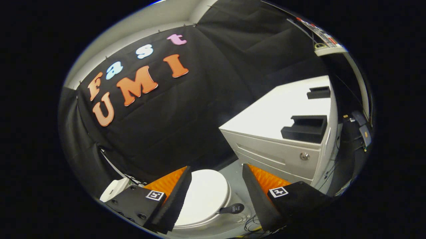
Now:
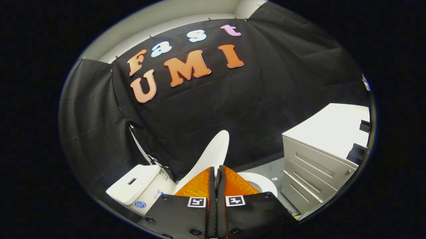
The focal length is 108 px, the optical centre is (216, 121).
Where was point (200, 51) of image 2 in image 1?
[147, 66]
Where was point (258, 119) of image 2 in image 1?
[212, 120]
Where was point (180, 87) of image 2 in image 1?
[133, 105]
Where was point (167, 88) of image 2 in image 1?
[122, 108]
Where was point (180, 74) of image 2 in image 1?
[131, 93]
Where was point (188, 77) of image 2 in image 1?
[138, 95]
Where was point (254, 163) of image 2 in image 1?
[224, 163]
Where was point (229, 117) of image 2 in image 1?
[183, 124]
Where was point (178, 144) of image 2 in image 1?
[146, 158]
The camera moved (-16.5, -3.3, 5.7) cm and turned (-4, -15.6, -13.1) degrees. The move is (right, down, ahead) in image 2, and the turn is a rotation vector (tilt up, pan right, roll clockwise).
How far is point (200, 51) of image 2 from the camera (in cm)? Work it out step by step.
In image 1: (147, 66)
Lens distortion: too large to triangulate
Estimated depth ≈ 85.4 cm
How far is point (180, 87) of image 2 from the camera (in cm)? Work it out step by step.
In image 1: (133, 105)
Lens distortion: too large to triangulate
Estimated depth ≈ 96.0 cm
